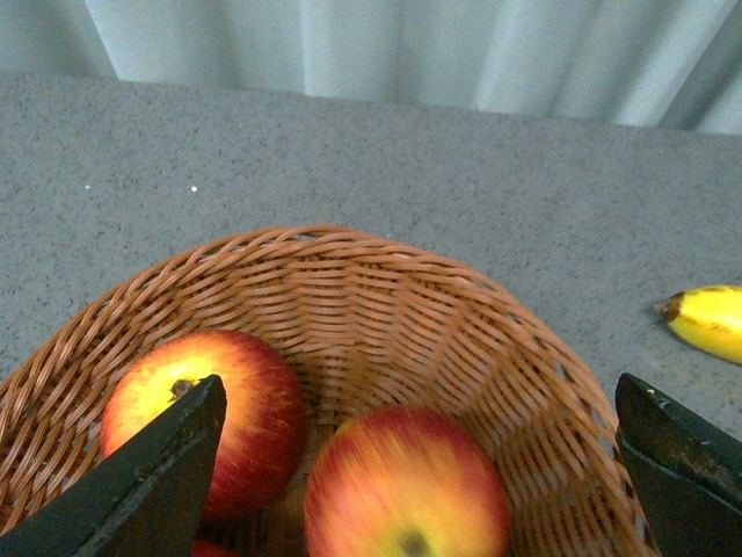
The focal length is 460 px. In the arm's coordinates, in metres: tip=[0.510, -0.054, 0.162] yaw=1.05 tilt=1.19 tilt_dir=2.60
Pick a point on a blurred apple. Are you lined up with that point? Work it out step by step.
Blurred apple: pixel (405, 486)
Going straight down, the gripper lands at: (389, 457)
Offset right in the picture: about 0.004 m
Offset up in the picture: about -0.009 m
Picture right, in the arm's axes = (cos(yaw), sin(yaw)) = (cos(1.05), sin(1.05)) = (0.498, 0.867)
Picture up, in the arm's axes = (-sin(yaw), cos(yaw)) = (-0.867, 0.498)
Move = offset right * picture right + offset up * picture up = 0.004 * (0.498, 0.867) + (-0.009) * (-0.867, 0.498) = (0.010, -0.001) m
Goal = tip + move = (0.510, -0.054) + (0.010, -0.001) = (0.520, -0.055) m
Length of the move = sqrt(0.010^2 + (-0.001)^2) = 0.010 m
Lined up (within 0.02 m)? 0.010 < 0.02, so yes
